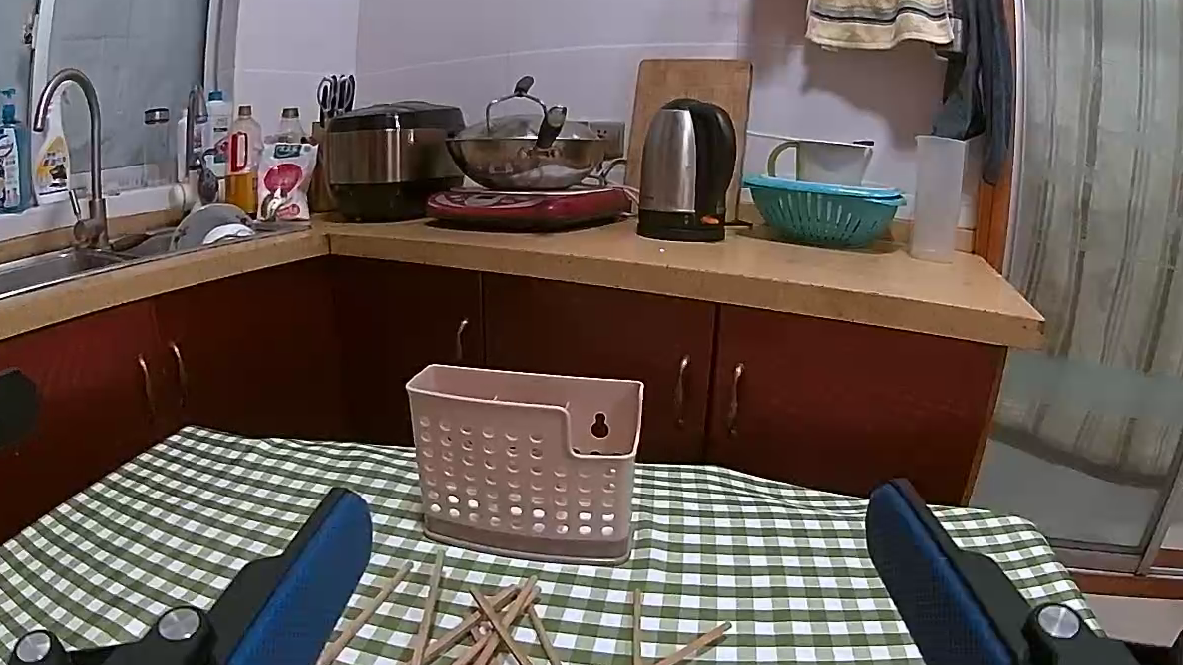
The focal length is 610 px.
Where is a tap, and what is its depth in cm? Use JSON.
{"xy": [93, 228], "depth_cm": 90.0}
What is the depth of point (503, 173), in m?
1.075
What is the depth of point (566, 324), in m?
0.867
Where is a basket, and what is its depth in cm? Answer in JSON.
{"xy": [525, 462], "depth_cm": 46.4}
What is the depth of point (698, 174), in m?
0.945
